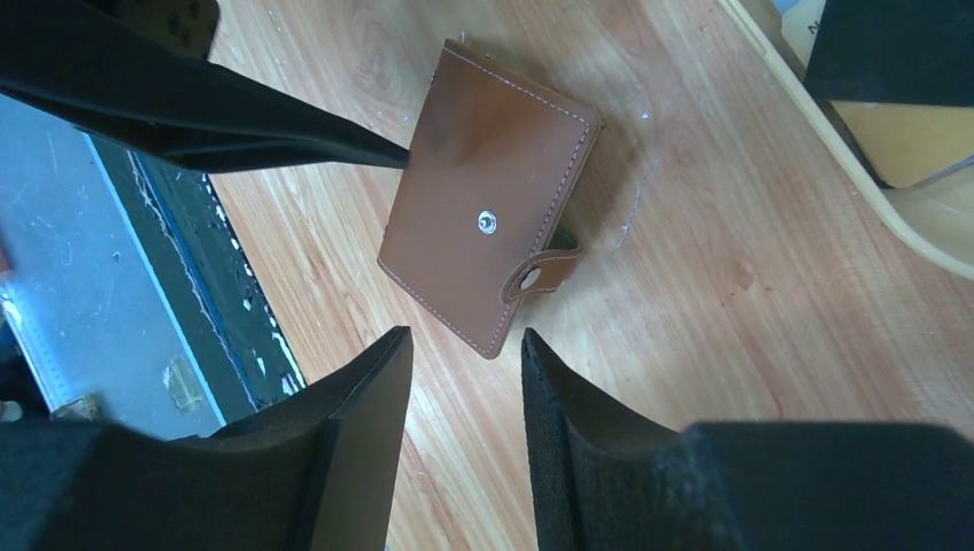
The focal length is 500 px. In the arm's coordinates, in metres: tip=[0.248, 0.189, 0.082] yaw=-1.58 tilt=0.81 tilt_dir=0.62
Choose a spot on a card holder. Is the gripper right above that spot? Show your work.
Card holder: pixel (478, 249)
Where the gripper would land: (528, 300)
Error right in the image: about -0.023 m
Error up in the image: about 0.017 m
Image right, in the arm's axes = (cos(yaw), sin(yaw)) = (cos(-1.58), sin(-1.58)) = (-0.009, -1.000)
Image up, in the arm's axes = (-sin(yaw), cos(yaw)) = (1.000, -0.009)
Move = error right * image right + error up * image up = -0.023 * (-0.009, -1.000) + 0.017 * (1.000, -0.009) = (0.017, 0.023) m
New position = tip + move = (0.248, 0.189) + (0.017, 0.023) = (0.265, 0.212) m
Length of the move = sqrt(0.017^2 + 0.023^2) = 0.029 m
Lined up (within 0.02 m)? 0.029 >= 0.02, so no
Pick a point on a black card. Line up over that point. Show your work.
Black card: pixel (894, 45)
Where the gripper would land: (528, 300)
Error right in the image: about 0.096 m
Error up in the image: about 0.081 m
Image right, in the arm's axes = (cos(yaw), sin(yaw)) = (cos(-1.58), sin(-1.58)) = (-0.009, -1.000)
Image up, in the arm's axes = (-sin(yaw), cos(yaw)) = (1.000, -0.009)
Move = error right * image right + error up * image up = 0.096 * (-0.009, -1.000) + 0.081 * (1.000, -0.009) = (0.080, -0.097) m
New position = tip + move = (0.248, 0.189) + (0.080, -0.097) = (0.328, 0.092) m
Length of the move = sqrt(0.080^2 + (-0.097)^2) = 0.126 m
Lined up already (within 0.02 m)? 0.126 >= 0.02, so no
